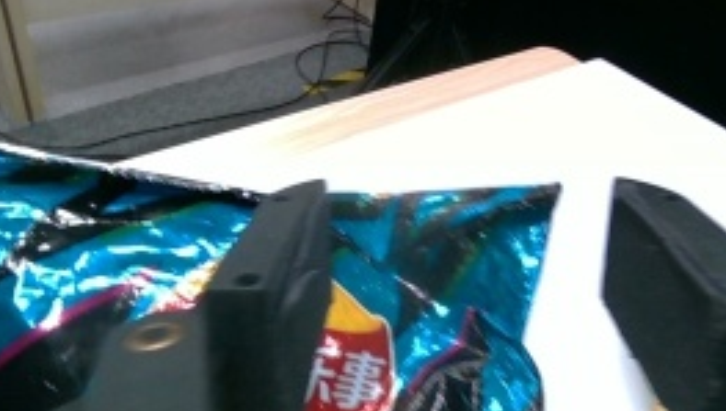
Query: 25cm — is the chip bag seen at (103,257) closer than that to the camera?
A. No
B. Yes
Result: B
